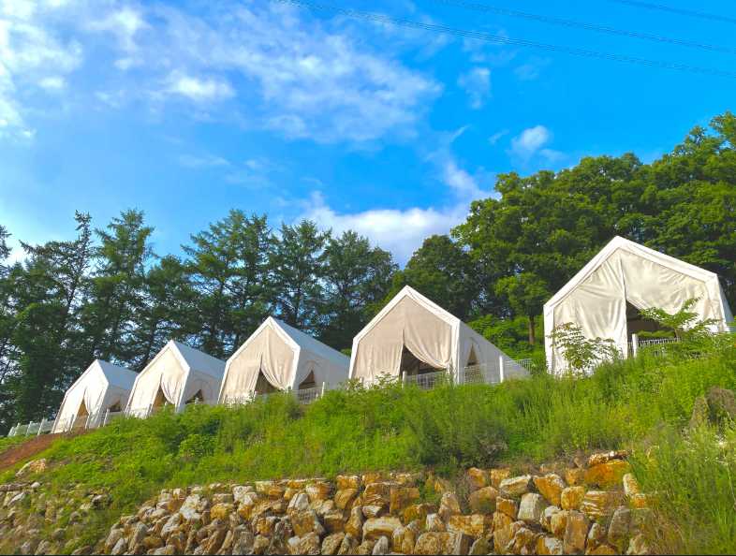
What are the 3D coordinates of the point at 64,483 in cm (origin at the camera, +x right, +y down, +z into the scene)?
(-705, 477, 1188)

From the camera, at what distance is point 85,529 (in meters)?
9.27

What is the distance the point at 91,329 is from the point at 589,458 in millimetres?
35282

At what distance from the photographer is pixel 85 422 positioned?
1912cm

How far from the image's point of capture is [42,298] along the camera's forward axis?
34.6m

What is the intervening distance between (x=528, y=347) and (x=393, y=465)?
19.5 metres

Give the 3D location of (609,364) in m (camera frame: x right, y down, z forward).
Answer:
(4.32, 1.55, 9.16)

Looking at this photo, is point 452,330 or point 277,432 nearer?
point 277,432

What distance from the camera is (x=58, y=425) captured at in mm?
21938

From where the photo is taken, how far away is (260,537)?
24.1ft

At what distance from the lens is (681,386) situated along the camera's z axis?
23.9 ft

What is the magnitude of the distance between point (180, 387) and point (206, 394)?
118 cm

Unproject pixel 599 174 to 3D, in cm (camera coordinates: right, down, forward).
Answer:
(1420, -634, 3134)

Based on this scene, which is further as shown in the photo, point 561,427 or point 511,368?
point 511,368

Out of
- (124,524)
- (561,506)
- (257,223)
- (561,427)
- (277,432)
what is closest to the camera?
(561,506)

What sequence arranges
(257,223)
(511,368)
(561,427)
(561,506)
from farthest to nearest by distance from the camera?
(257,223) > (511,368) > (561,427) > (561,506)

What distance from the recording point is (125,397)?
23875mm

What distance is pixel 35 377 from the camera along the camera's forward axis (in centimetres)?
3094

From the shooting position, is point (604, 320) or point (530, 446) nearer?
point (530, 446)

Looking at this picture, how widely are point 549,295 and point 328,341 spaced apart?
1688 cm

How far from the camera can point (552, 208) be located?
28.3 m

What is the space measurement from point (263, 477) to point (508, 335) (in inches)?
825

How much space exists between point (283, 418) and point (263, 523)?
4261 millimetres
